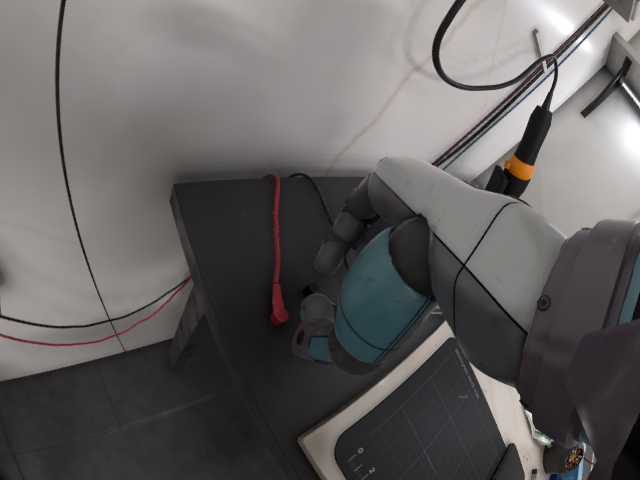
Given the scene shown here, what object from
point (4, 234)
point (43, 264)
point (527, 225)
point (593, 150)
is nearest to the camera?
point (527, 225)

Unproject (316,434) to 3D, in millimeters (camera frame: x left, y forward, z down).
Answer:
(2, 154, 125)

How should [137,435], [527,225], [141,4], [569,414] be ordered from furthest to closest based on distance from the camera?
[137,435], [141,4], [527,225], [569,414]

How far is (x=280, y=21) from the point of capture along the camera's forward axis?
5.49 inches

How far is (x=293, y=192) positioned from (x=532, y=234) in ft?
0.766

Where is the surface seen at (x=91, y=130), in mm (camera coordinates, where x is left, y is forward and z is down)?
(150, 135, -72)

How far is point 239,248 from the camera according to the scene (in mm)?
210

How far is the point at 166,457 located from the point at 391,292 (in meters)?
0.893

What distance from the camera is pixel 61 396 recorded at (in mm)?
477

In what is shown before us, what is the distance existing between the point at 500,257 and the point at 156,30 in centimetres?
18.5

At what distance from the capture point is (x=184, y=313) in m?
0.373

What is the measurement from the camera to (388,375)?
0.209m

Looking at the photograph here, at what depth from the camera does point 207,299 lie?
0.592 ft

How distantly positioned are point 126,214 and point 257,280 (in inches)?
5.84

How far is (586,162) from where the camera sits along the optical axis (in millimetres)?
494

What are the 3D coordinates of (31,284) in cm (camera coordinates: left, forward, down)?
(33.9, 20.9, 5.2)

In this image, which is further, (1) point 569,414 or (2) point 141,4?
(2) point 141,4

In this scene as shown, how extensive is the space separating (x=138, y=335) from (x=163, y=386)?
218 millimetres

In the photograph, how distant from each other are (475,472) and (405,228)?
28.9 centimetres

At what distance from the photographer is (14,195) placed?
123 mm

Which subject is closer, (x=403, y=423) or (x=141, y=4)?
(x=141, y=4)

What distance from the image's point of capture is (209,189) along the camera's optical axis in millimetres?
222
